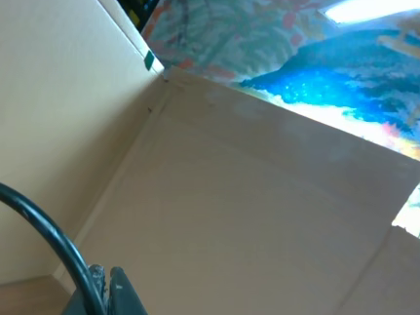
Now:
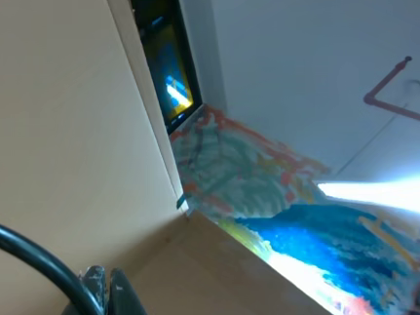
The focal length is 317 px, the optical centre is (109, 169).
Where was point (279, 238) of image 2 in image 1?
[290, 89]
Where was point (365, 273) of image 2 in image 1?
[390, 97]
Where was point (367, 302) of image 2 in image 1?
[393, 126]
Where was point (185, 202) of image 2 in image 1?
[157, 61]
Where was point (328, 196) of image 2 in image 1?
[340, 23]
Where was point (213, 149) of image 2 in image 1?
[202, 14]
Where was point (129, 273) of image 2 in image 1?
[116, 156]
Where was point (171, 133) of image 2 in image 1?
[153, 11]
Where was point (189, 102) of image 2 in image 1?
out of view
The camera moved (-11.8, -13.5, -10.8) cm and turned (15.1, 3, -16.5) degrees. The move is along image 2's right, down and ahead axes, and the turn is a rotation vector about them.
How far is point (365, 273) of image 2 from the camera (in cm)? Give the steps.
In image 1: (390, 97)
Lens distortion: too large to triangulate
Depth by eye ≈ 204.0 cm
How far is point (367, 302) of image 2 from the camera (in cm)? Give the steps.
In image 1: (393, 126)
Lens distortion: too large to triangulate
Depth by eye ≈ 196.2 cm
